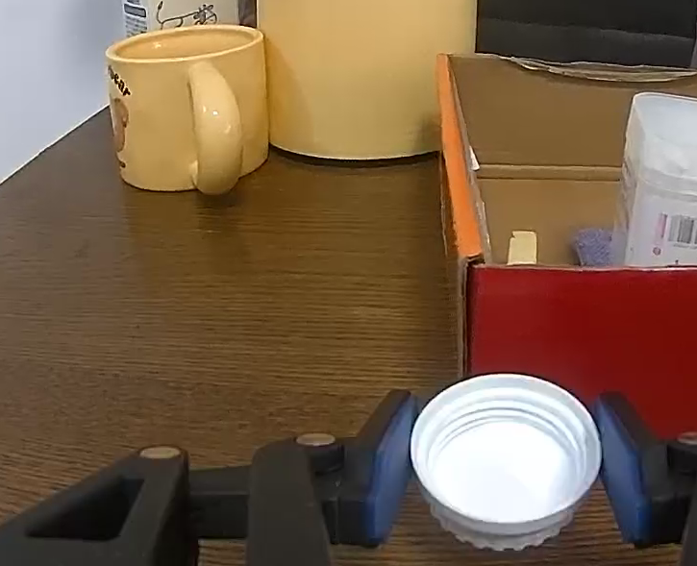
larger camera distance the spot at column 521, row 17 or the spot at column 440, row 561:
the spot at column 521, row 17
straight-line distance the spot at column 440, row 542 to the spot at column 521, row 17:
17 in
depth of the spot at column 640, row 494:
4 in
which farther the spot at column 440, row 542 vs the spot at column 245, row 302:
the spot at column 245, row 302
